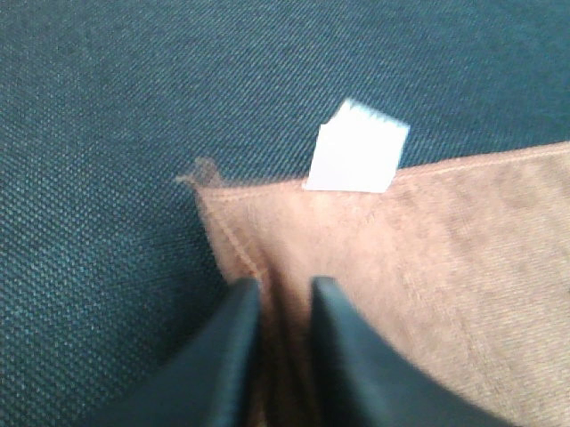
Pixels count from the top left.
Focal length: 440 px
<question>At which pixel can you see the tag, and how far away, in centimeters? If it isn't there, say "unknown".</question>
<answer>(356, 147), 17.7 cm</answer>
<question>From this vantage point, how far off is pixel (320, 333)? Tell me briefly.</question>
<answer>Depth: 9.7 cm.</answer>
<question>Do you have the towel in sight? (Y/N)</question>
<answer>Y</answer>
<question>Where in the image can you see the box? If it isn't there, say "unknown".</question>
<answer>unknown</answer>
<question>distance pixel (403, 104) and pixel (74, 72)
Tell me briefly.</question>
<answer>Roughly 14.1 cm in a straight line.</answer>
